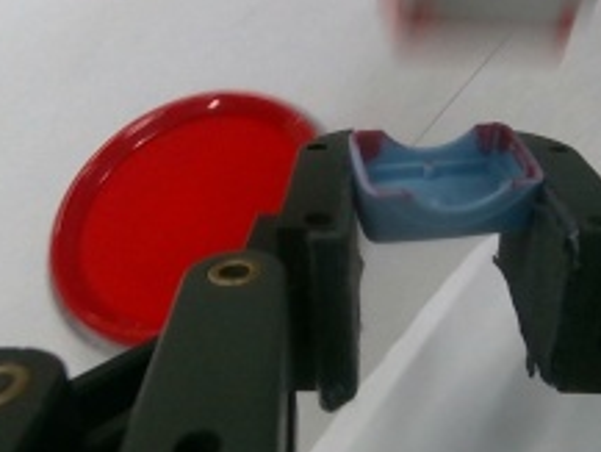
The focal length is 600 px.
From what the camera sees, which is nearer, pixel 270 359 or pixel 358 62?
pixel 270 359

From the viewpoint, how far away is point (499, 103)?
0.162 m

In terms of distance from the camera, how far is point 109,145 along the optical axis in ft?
0.574

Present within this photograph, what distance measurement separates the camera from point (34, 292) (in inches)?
7.02

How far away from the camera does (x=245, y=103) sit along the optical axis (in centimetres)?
17.0

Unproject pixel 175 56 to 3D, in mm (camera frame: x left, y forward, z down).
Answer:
(42, 216, -58)

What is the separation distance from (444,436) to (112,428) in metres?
0.076

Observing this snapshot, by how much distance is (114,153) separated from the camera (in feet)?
0.575

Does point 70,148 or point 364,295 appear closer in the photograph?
point 364,295

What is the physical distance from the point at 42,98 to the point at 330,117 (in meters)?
0.110

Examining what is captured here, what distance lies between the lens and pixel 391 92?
0.176 meters

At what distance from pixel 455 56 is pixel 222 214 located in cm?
8.4

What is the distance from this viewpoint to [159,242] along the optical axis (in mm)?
156

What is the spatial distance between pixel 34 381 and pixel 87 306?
94 mm

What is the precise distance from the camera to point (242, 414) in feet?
0.178

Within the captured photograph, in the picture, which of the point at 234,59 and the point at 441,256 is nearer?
the point at 441,256

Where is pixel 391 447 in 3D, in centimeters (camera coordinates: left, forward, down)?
(-1.9, 12.4, 4.7)

